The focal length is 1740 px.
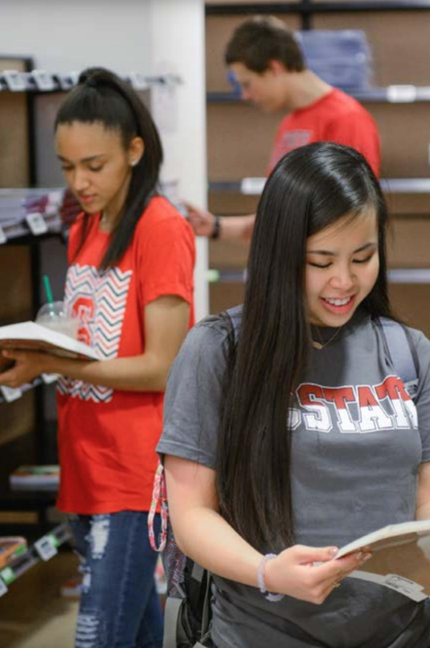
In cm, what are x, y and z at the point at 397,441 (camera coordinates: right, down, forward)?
(25, 16, 239)

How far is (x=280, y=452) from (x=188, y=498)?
0.15m

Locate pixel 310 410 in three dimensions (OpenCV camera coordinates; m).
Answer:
(0.13, 0.12, 2.38)

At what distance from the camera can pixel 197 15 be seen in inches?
293

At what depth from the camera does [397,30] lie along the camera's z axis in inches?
337

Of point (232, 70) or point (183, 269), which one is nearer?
point (183, 269)

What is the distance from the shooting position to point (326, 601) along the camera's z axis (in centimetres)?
237

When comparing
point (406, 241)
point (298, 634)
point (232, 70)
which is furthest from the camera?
point (406, 241)

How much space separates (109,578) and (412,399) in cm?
138

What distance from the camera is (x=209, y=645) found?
247cm

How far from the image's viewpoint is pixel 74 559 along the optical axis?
21.4 feet

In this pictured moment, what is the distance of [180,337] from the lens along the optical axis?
3672 millimetres

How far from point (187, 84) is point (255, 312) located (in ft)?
16.7

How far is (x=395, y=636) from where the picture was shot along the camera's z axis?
2402 millimetres

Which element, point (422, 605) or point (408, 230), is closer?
point (422, 605)

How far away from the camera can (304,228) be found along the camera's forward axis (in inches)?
91.9

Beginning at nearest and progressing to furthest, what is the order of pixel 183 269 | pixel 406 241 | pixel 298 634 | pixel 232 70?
pixel 298 634 < pixel 183 269 < pixel 232 70 < pixel 406 241

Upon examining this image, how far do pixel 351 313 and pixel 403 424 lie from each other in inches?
6.9

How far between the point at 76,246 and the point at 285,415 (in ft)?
5.80

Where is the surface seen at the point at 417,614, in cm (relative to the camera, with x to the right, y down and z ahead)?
(28, 41, 243)

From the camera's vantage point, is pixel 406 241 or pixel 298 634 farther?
pixel 406 241

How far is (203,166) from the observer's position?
24.3 ft

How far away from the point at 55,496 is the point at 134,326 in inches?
68.1
